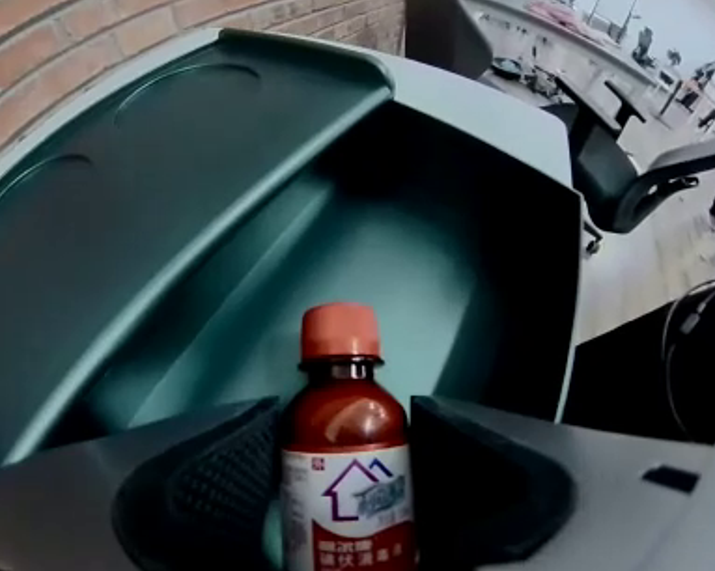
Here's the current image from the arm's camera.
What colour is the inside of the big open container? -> Dark green or teal.
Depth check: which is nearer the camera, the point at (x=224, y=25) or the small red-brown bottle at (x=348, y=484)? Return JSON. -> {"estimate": "small red-brown bottle at (x=348, y=484)"}
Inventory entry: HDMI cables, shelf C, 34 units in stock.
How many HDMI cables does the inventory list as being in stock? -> The inventory lists 34 HDMI cables in stock.
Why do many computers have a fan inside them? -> The fan moves air over hot parts such as the processor to keep them from overheating.
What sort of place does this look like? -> It looks like an indoor workspace with an office-style chair and a cluttered worktop in the background.
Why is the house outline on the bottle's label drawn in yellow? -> It isn't yellow; it's purple and blue.
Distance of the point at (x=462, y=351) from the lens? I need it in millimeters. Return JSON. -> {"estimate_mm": 138}
